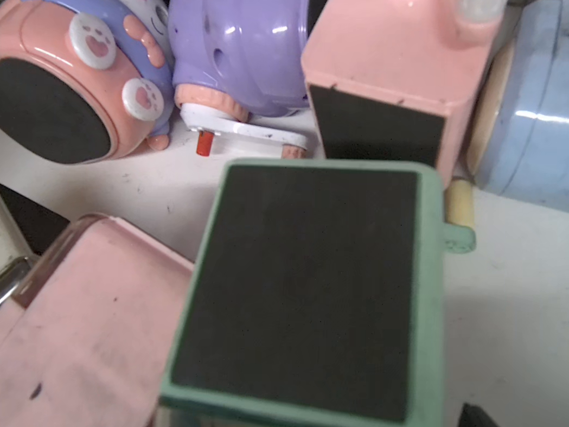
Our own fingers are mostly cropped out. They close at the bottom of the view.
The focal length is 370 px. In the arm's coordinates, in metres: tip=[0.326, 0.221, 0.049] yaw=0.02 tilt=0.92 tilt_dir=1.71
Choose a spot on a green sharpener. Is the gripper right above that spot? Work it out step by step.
Green sharpener: pixel (306, 300)
Spot straight below the gripper: (330, 425)
Error right in the picture ≈ 0.000 m
Error up in the picture ≈ 0.020 m
Picture right, in the arm's axes = (cos(yaw), sin(yaw)) = (cos(0.02), sin(0.02)) = (1.000, 0.020)
Picture up, in the arm's axes = (-sin(yaw), cos(yaw)) = (-0.020, 1.000)
Move = error right · picture right + error up · picture up = 0.000 · (1.000, 0.020) + 0.020 · (-0.020, 1.000) = (0.000, 0.020) m
New position = tip + move = (0.326, 0.221) + (0.000, 0.020) = (0.326, 0.241) m
Distance to move = √(0.000² + 0.020²) = 0.02000 m
Lined up (within 0.02 m)? 0.02000 ≥ 0.02, so no
